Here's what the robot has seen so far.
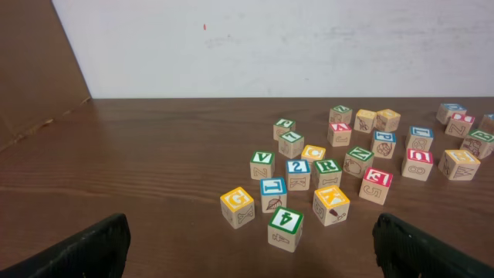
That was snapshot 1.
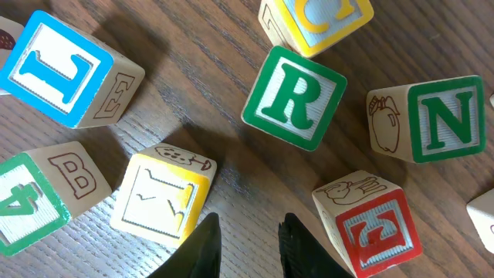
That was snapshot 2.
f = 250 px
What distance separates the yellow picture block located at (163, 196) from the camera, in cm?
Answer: 9.1 centimeters.
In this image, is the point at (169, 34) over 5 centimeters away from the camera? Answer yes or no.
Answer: Yes.
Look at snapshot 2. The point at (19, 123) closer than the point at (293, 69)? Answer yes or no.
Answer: No.
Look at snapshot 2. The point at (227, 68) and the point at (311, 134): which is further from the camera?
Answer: The point at (227, 68).
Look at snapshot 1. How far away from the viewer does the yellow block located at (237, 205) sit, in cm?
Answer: 28.3 centimeters.
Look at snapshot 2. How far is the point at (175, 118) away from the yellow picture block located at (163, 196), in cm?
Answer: 4.1 centimeters.
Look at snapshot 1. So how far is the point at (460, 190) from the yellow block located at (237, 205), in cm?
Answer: 29.1 centimeters.
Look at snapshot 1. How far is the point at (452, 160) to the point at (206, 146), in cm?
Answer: 36.6 centimeters.
